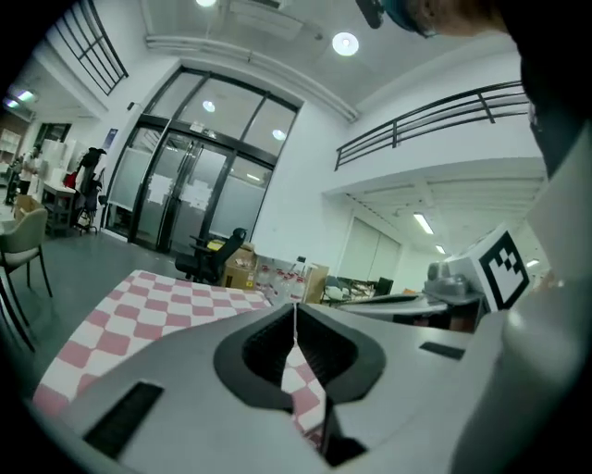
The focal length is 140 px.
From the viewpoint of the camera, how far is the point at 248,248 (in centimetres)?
235.7

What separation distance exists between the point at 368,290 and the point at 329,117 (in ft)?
17.48

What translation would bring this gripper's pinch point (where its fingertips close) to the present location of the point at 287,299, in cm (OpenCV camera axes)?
(-11.9, 99.7, 206.6)

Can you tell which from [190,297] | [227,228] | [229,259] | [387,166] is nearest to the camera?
[190,297]

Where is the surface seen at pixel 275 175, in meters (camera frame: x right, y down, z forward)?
(-0.385, -1.239, 2.709)

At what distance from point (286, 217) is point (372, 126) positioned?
9.205 ft

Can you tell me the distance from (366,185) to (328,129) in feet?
6.92

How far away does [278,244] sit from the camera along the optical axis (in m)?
2.90

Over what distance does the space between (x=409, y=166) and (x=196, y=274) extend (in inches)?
114.92

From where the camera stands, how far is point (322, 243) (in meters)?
3.32

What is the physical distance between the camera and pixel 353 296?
3607mm

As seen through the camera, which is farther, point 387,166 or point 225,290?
point 387,166

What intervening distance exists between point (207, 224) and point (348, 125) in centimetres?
444.2

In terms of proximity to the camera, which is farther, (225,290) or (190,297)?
(225,290)

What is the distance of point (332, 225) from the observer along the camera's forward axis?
11.108 ft

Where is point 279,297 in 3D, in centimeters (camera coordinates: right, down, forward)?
(-23.0, 100.6, 214.8)

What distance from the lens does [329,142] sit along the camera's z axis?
307.9 cm

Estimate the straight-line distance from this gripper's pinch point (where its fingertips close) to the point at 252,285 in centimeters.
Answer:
211.6

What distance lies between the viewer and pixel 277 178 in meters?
2.74

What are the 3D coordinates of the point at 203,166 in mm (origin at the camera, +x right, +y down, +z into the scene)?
(-1813, -1407, 2354)

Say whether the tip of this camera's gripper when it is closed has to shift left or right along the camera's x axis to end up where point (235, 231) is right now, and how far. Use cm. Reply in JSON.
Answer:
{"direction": "left", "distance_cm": 84.9}

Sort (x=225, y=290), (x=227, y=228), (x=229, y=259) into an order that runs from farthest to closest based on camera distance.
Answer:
1. (x=227, y=228)
2. (x=229, y=259)
3. (x=225, y=290)

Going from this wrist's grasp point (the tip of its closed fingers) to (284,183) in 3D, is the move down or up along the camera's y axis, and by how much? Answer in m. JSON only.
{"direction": "up", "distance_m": 1.143}

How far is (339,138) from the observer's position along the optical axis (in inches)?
125.28

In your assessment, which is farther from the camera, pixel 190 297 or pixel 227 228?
pixel 227 228

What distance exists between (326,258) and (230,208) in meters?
2.52

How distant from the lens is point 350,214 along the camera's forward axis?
3577 mm
